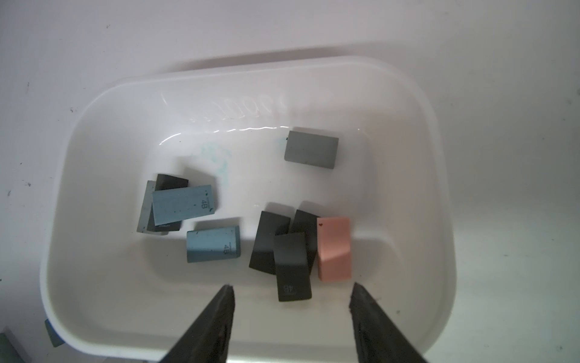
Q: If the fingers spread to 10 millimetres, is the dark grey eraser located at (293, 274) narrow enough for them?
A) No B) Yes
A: A)
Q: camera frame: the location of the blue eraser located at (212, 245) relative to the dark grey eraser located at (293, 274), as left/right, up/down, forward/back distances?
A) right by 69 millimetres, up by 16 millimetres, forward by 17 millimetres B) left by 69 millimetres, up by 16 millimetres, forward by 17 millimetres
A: B)
